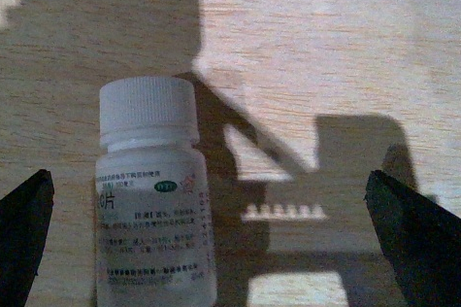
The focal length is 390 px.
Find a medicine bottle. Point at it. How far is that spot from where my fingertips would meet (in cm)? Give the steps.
Where the fingertips would meet: pixel (206, 185), depth: about 10.0 cm
Medicine bottle: pixel (154, 247), depth: about 8.9 cm
Forward = object depth - fingertip depth = 8.9 - 10.0 = -1.1 cm
Right of the fingertips: about -1.3 cm
Down from the fingertips: about 1.2 cm
Distance = sqrt(forward^2 + right^2 + down^2) = sqrt((-1.1)^2 + (-1.3)^2 + 1.2^2) = 2.1 cm
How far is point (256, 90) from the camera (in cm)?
12.7
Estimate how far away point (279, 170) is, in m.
0.121
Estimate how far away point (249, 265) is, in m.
0.114
